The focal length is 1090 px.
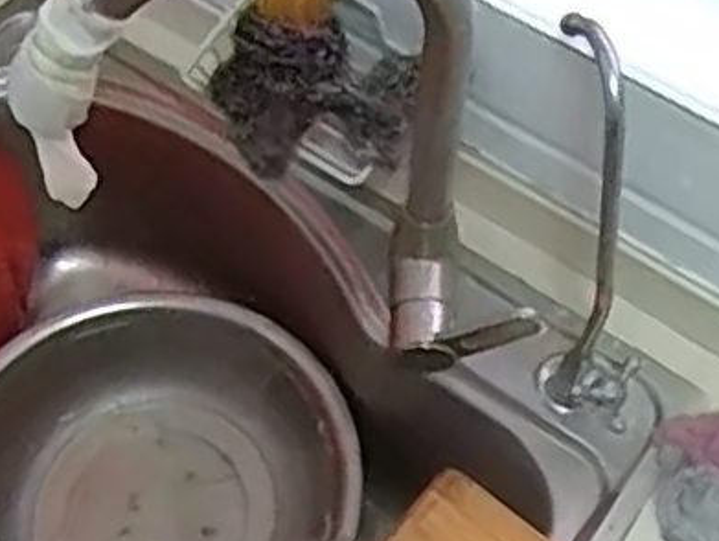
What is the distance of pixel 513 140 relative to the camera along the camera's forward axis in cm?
70.9

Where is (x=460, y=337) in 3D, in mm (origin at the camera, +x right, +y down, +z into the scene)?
(57, 38, 611)

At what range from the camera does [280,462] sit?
2.718 ft

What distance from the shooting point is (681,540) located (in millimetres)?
628

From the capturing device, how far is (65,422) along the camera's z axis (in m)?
0.830

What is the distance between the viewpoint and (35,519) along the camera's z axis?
0.828 m

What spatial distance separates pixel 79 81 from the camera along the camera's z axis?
0.439 m

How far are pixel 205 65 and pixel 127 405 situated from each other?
30.5cm

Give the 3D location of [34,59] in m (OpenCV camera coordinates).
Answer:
(-0.126, -0.081, 0.428)

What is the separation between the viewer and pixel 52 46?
42.2 cm

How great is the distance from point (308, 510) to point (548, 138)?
323 mm

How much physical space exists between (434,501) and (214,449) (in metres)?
0.299

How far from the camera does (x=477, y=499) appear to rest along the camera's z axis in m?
0.613

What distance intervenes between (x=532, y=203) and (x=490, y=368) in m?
0.120

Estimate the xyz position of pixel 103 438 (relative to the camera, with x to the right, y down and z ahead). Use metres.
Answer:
(-0.205, 0.135, 0.863)

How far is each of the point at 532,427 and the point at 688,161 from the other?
0.200m

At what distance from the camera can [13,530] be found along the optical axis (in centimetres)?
78.0

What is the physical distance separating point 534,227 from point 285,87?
0.205 metres
